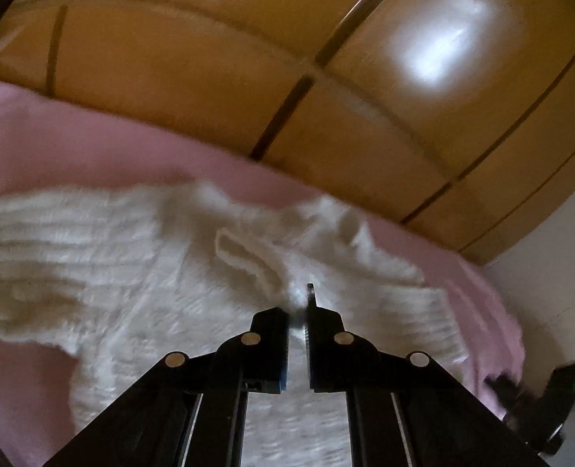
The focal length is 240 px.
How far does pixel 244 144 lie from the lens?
1.077 ft

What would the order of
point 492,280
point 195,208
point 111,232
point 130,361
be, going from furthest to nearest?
1. point 492,280
2. point 195,208
3. point 111,232
4. point 130,361

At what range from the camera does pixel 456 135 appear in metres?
0.32

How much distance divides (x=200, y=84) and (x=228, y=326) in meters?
0.27

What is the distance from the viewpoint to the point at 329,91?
0.895ft

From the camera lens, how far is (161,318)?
142 mm

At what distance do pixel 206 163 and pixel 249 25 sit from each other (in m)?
0.18

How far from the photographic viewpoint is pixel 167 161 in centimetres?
25.1

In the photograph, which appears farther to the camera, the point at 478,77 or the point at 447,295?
the point at 447,295

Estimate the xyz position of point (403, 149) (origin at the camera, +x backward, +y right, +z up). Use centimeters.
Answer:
(-35.4, 19.2, 13.9)

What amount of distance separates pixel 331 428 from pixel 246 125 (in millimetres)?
359

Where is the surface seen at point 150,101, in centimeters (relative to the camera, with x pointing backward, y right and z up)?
(-24.7, -18.3, 17.1)

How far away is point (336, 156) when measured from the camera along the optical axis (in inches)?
14.24

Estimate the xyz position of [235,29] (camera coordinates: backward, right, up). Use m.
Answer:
(-0.195, -0.061, 0.226)

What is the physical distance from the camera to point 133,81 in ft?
0.71

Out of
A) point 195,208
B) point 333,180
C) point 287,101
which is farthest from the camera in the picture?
point 333,180

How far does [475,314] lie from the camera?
1.568 feet

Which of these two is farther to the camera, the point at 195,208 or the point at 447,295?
the point at 447,295

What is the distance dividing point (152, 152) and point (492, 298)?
42.86 inches

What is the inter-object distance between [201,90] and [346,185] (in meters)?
0.28

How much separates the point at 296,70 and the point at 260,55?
4.9 centimetres

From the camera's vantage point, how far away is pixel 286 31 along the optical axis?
0.669 feet

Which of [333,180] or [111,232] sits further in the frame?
[333,180]
